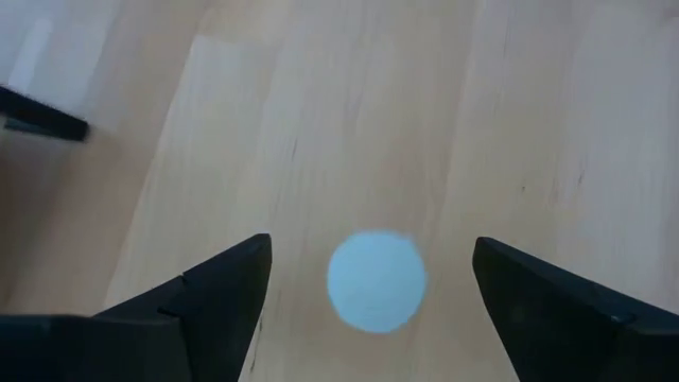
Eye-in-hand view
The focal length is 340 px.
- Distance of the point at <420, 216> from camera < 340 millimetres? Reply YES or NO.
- YES
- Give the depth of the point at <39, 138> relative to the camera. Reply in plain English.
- Somewhere near 176 millimetres.
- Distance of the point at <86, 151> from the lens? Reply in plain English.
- 173 millimetres or so.
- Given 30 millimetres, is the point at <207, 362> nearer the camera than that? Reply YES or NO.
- NO
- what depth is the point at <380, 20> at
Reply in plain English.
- About 177 millimetres from the camera.
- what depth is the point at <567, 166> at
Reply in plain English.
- The point at <567, 166> sits about 156 millimetres away.
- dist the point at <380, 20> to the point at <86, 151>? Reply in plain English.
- Just about 165 millimetres.
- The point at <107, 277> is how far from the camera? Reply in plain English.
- The depth is 159 millimetres.
